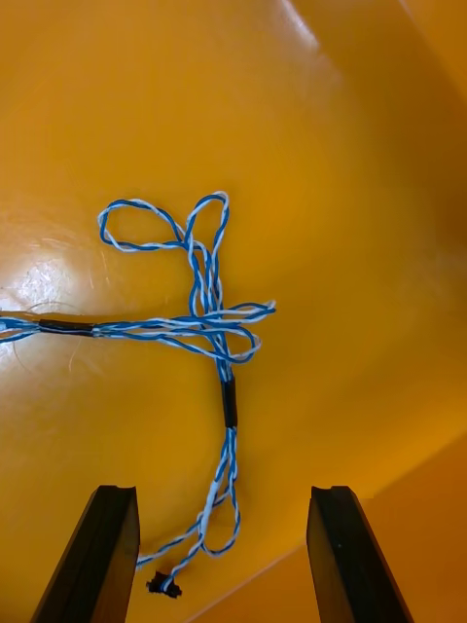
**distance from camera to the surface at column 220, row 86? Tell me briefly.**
Somewhere near 115 mm.

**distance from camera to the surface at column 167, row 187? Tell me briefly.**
Somewhere near 123 mm.

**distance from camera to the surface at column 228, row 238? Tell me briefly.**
Somewhere near 128 mm.

